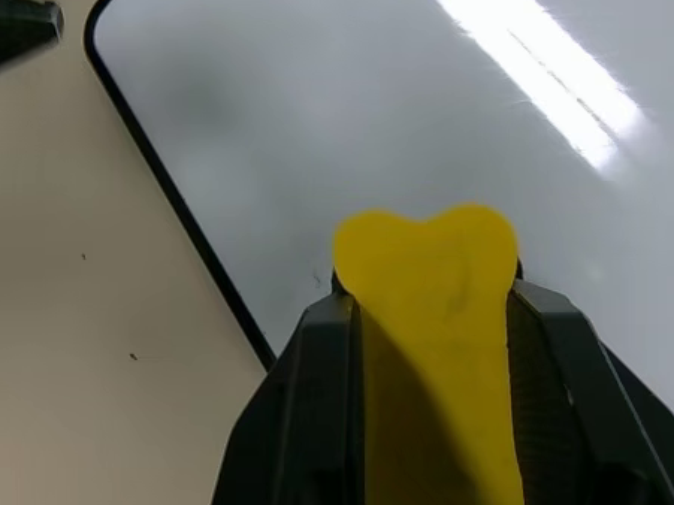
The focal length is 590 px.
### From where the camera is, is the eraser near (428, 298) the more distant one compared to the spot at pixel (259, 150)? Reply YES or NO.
NO.

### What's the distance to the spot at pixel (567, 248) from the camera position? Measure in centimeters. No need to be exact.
12 cm.

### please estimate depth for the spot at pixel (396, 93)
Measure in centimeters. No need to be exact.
14 cm.

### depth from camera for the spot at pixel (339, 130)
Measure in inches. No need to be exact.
6 in.

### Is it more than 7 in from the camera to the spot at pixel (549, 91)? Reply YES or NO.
NO.

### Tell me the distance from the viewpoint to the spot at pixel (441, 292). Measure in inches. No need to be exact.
4 in.

